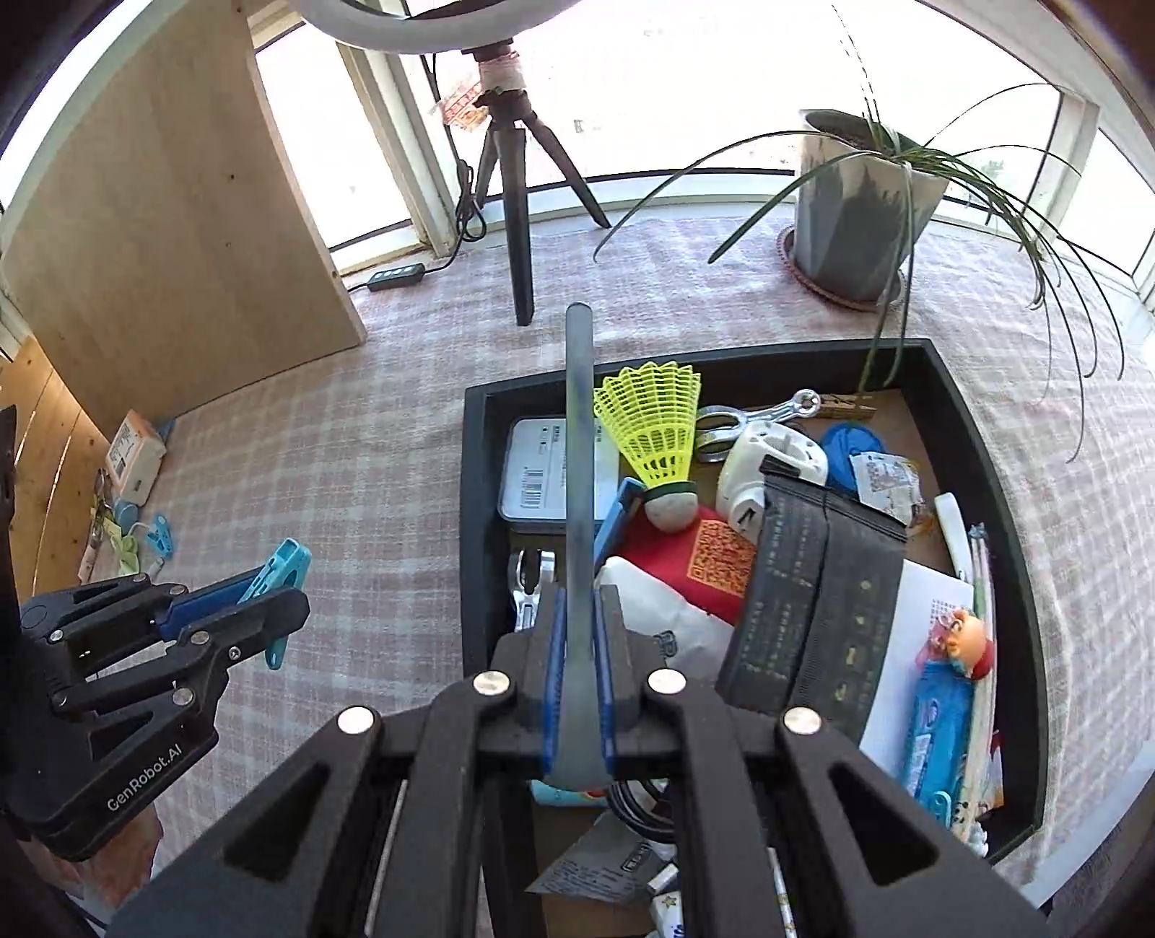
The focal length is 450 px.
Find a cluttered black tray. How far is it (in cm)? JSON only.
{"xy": [764, 372], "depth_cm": 24.5}
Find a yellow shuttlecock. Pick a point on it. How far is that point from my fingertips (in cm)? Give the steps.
Where the fingertips would meet: at (583, 602), depth ~ 12.9 cm
Yellow shuttlecock: at (647, 408), depth ~ 21.1 cm
Forward = object depth - fingertip depth = 21.1 - 12.9 = 8.2 cm
Right of the fingertips ~ 3.2 cm
Down from the fingertips ~ -7.1 cm
Total distance = sqrt(forward**2 + right**2 + down**2) = sqrt(8.2**2 + 3.2**2 + (-7.1)**2) = 11.3 cm
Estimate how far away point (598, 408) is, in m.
0.229
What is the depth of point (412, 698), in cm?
22.3
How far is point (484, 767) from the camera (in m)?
0.065
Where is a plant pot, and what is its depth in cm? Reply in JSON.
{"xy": [852, 210], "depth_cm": 22.5}
